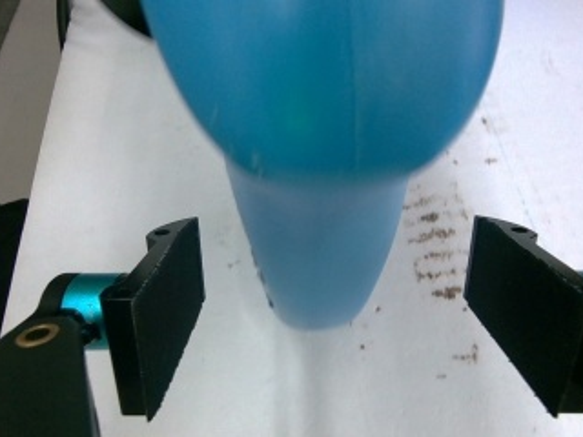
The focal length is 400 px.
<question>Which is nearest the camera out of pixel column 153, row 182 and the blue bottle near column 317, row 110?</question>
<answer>The blue bottle near column 317, row 110.</answer>
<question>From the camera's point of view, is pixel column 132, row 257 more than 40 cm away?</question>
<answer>No.</answer>
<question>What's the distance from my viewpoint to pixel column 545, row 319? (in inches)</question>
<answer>About 2.6 in.</answer>
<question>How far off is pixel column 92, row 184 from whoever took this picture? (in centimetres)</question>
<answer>About 24.2 cm.</answer>
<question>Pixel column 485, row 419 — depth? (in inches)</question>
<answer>About 7.4 in.</answer>
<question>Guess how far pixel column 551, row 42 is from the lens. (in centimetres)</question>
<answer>About 29.6 cm.</answer>
